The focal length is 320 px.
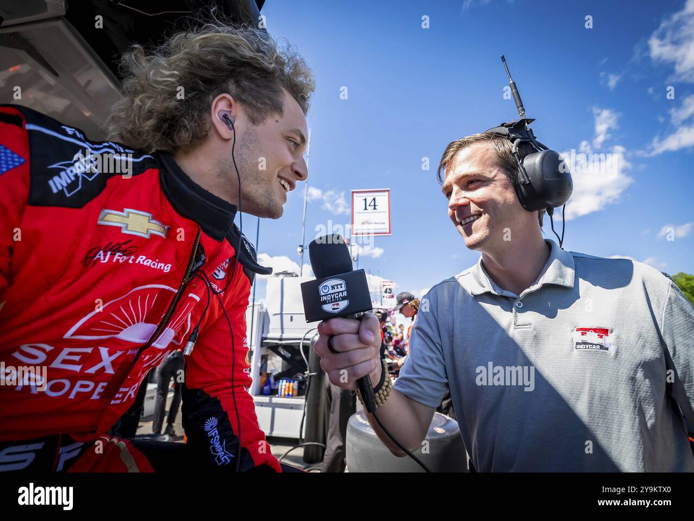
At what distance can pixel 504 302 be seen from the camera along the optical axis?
1.39 meters

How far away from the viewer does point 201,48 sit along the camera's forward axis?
1.46 meters

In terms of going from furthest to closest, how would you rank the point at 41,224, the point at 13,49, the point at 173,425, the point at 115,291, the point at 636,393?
the point at 173,425
the point at 13,49
the point at 636,393
the point at 115,291
the point at 41,224

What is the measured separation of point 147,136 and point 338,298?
1.18m

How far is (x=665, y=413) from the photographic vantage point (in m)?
1.13

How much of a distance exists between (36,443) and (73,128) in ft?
3.10

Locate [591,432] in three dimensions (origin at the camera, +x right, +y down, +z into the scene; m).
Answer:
(0.86, 0.60, 1.12)

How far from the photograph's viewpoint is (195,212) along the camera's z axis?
1.08m

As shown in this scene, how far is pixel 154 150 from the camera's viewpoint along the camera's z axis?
1.29 meters

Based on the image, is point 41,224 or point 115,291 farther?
point 115,291

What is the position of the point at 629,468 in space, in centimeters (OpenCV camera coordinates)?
(95, 70, 107)

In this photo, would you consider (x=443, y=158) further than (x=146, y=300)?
Yes

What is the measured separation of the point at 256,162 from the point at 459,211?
981 mm

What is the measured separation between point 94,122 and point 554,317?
2.87m

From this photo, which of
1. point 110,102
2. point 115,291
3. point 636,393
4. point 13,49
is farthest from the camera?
point 110,102

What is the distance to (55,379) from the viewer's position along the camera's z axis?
2.98 ft

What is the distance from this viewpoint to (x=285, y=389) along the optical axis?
15.5 feet

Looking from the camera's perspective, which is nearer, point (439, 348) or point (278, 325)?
point (439, 348)

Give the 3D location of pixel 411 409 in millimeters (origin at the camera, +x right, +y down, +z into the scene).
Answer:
(254, 582, 1242)

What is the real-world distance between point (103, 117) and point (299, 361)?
4.10 meters

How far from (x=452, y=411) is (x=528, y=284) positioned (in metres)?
3.00

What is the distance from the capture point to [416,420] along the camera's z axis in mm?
1240

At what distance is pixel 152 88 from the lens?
58.7 inches
